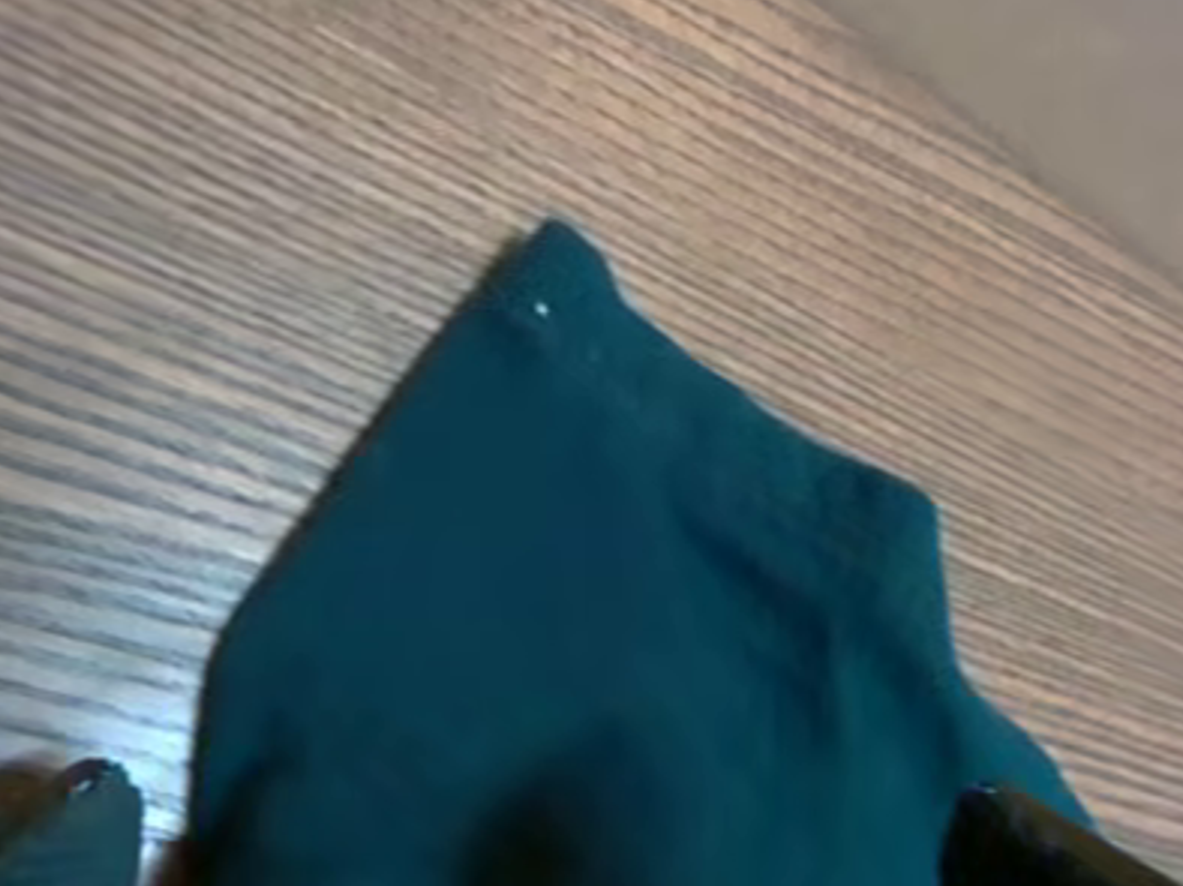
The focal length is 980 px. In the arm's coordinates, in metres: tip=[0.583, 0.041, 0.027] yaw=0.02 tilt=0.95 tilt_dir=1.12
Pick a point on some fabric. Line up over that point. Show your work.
Fabric: at (602, 734)
Where the gripper would land: (405, 819)
Error right in the picture: about 0.029 m
Error up in the picture: about 0.011 m
Picture right, in the arm's axes = (cos(yaw), sin(yaw)) = (cos(0.02), sin(0.02)) = (1.000, 0.020)
Picture up, in the arm's axes = (-sin(yaw), cos(yaw)) = (-0.020, 1.000)
Move = error right * picture right + error up * picture up = 0.029 * (1.000, 0.020) + 0.011 * (-0.020, 1.000) = (0.029, 0.012) m
Target = tip + move = (0.583, 0.041) + (0.029, 0.012) = (0.612, 0.053) m
Length of the move = sqrt(0.029^2 + 0.012^2) = 0.031 m
Lined up before the move (within 0.02 m)? 0.031 >= 0.02, so no
